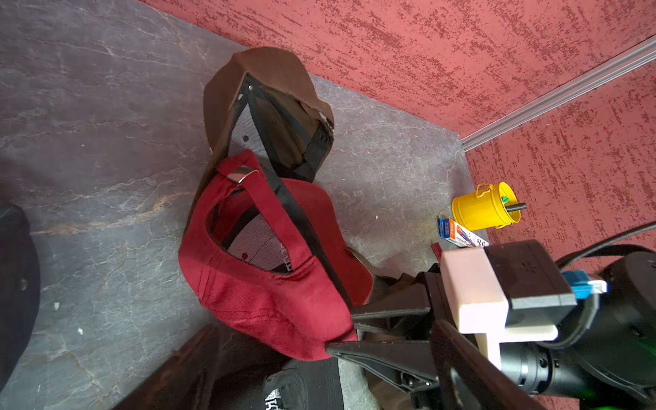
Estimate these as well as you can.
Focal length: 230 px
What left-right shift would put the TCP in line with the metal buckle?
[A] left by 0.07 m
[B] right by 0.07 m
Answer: [A] left by 0.07 m
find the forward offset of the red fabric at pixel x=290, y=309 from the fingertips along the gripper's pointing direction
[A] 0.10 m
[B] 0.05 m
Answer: [B] 0.05 m
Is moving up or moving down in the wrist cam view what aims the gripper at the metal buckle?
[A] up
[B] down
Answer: [A] up
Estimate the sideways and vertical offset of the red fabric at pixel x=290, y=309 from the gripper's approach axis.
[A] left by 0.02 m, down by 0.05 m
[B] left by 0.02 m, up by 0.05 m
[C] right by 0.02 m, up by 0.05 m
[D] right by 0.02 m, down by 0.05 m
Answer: [A] left by 0.02 m, down by 0.05 m
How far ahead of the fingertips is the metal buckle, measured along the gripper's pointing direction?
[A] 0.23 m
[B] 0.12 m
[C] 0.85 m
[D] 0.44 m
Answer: [B] 0.12 m
